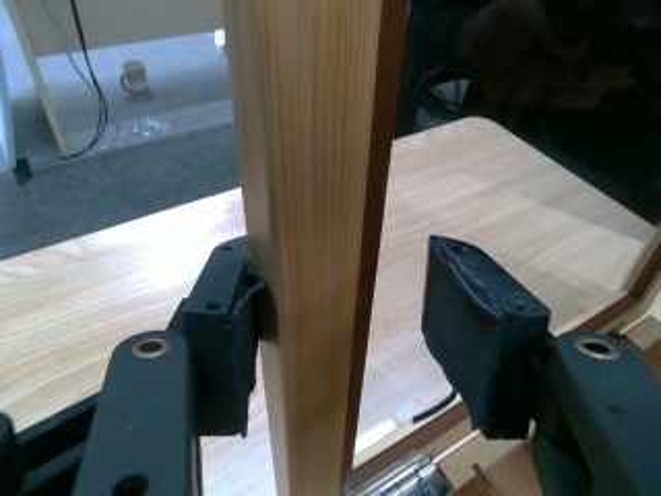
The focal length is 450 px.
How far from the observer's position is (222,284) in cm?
7.9

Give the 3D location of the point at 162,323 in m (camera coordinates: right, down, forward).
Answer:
(-0.117, 0.052, 0.305)

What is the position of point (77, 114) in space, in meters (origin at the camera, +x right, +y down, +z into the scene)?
(-0.936, -0.493, 1.599)

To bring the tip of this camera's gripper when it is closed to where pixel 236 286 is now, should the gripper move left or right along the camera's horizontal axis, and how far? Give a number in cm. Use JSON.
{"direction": "left", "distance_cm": 2.0}

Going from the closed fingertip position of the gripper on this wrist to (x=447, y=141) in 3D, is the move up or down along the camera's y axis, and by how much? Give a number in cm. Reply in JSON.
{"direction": "up", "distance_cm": 12.5}

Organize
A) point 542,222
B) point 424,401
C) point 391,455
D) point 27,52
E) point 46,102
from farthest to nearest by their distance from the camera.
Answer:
point 46,102, point 27,52, point 542,222, point 424,401, point 391,455

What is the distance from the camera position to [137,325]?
0.985ft

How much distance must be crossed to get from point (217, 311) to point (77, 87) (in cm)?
201.8

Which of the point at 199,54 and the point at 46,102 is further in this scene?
the point at 199,54

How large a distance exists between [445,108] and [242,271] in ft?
5.540

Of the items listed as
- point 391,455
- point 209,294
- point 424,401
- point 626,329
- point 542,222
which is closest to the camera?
point 209,294

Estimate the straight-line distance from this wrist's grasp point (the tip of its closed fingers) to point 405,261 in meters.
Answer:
0.264

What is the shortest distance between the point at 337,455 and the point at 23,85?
2.031 meters

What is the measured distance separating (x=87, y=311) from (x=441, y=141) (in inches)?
15.28

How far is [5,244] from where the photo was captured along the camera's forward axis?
116.0 centimetres

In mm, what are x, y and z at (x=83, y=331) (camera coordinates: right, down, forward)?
(-167, 57, 292)

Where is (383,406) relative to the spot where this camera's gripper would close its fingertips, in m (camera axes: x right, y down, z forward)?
(0.030, 0.092, 0.169)

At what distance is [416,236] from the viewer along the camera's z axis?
394 mm

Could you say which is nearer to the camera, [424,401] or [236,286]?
[236,286]

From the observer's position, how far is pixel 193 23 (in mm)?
1427

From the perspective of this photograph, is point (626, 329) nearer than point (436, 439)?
No

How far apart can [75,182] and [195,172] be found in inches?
14.54

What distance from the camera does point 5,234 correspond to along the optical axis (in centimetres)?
118.2

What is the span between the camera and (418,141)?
49.8 cm

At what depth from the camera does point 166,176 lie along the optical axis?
1.427 metres

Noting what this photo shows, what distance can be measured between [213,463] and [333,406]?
182 millimetres

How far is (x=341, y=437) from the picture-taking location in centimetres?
11.1
